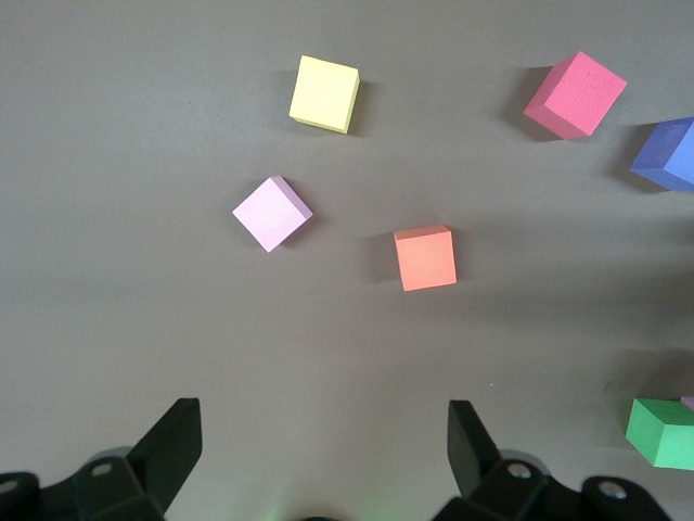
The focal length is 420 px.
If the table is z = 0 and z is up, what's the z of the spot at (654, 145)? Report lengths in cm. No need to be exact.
2 centimeters
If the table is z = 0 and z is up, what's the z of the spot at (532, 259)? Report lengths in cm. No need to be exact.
0 centimeters
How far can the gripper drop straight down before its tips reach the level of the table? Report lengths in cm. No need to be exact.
38 centimeters
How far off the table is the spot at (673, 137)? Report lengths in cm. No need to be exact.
4 centimeters
